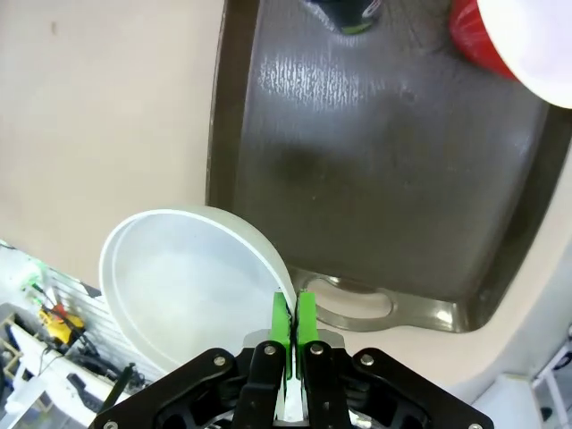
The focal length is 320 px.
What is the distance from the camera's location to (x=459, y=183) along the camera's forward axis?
0.802 ft

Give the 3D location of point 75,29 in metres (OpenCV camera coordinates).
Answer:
(-0.227, -0.203, 0.245)

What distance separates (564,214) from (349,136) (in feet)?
0.74

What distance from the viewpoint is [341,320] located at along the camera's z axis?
0.29 m

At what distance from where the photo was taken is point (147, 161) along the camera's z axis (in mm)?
297

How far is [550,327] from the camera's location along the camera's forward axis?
121.4 centimetres

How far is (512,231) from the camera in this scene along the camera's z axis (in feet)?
0.81

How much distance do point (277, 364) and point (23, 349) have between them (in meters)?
1.28

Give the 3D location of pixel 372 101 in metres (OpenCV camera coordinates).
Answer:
(0.062, -0.092, 0.231)

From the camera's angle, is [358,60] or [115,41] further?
[115,41]

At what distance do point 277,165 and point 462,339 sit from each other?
278 millimetres

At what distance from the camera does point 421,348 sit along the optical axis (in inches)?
13.14

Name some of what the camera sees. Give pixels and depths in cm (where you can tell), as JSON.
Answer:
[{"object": "red cup", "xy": [497, 37], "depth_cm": 10.5}, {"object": "dark soda can", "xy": [349, 12]}, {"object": "greyish-white bowl", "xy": [182, 276], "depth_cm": 18.3}]

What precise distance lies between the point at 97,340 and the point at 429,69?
3.062 ft

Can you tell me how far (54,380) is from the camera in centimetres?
82.6

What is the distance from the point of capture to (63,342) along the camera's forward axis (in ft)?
2.15

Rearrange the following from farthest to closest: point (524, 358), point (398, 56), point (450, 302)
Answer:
point (524, 358), point (450, 302), point (398, 56)

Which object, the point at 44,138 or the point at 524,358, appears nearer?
the point at 44,138
